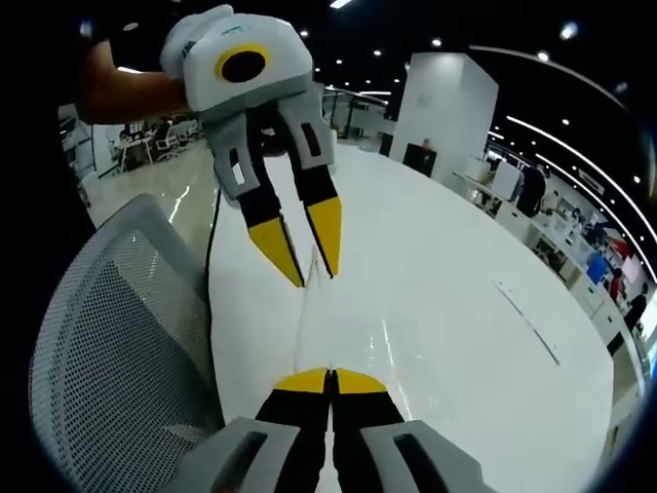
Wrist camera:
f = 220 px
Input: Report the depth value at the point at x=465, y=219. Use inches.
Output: 25.3 in
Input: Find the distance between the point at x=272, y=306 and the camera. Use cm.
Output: 27.3 cm
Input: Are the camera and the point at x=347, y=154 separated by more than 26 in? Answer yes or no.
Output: Yes
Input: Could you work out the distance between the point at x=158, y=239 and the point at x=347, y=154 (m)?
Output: 1.031 m
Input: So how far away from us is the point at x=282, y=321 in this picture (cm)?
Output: 25.8 cm
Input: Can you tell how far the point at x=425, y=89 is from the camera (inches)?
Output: 62.1 in
